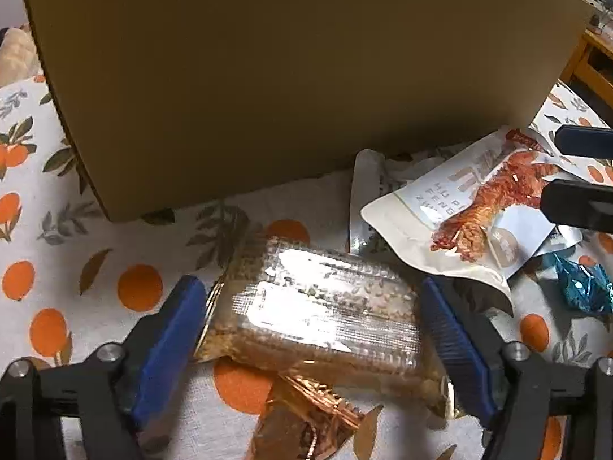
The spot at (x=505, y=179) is 0.030 m above the table.
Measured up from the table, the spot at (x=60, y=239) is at 0.000 m.
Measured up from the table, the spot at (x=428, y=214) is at 0.026 m.
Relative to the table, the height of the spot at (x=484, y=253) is 0.034 m.
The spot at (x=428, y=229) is 0.028 m above the table.
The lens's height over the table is 0.130 m.
